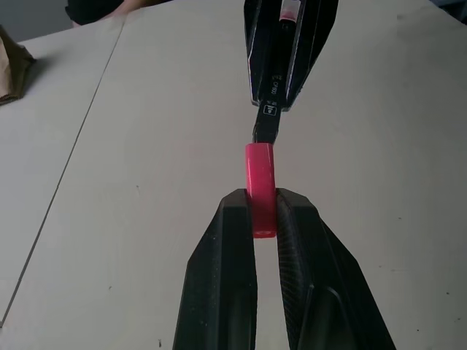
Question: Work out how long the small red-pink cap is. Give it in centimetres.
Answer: 3.2

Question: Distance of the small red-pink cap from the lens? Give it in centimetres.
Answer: 9.5

